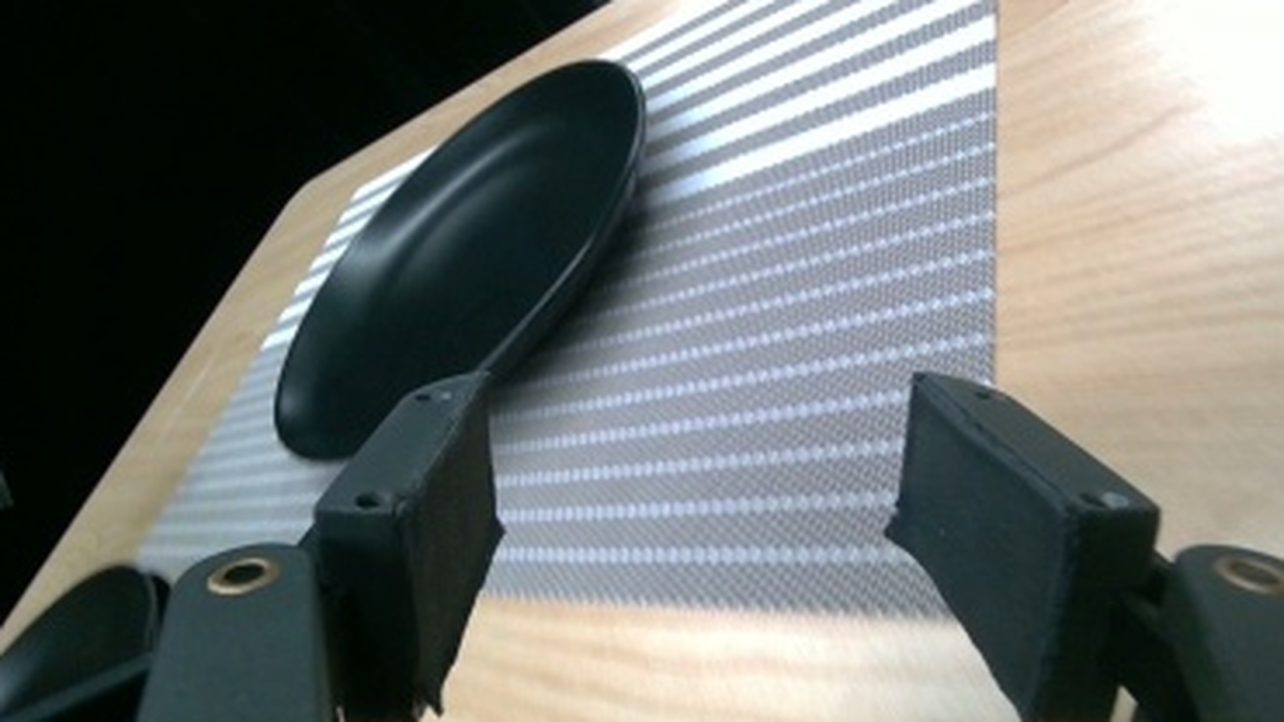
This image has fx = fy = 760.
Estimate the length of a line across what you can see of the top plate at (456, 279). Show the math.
Physical size ≈ 20.0 cm
Opposite edges: (288, 444), (641, 90)
Size in pixels = √((641 − 288)² + (444 − 90)²) = 500 px
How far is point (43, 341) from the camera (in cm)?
120.1
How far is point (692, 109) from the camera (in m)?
0.31
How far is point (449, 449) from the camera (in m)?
0.08
